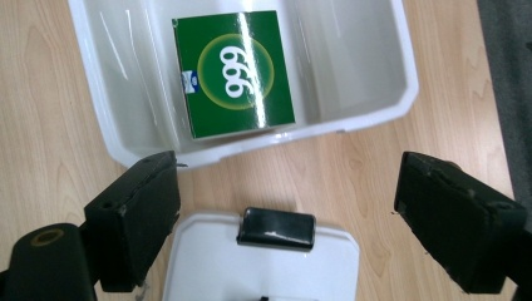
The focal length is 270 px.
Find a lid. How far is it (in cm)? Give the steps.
Position in the image: (220, 270)
Edges: (171, 257), (358, 257)
Size in the image = 358 − 171 = 187 px
Actual size ≈ 17.2 cm
Distance = focal length × actual size ÷ size in the image = 270 × 17.2 ÷ 187 = 24.8 cm
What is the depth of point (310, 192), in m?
0.283
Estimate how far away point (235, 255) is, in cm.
24.1
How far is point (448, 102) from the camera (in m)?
0.310
